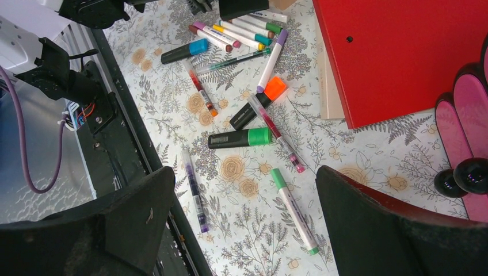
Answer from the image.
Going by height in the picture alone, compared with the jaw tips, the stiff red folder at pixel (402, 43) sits higher.
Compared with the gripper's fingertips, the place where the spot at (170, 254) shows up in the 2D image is lower.
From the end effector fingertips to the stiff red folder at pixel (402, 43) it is 0.279 metres.
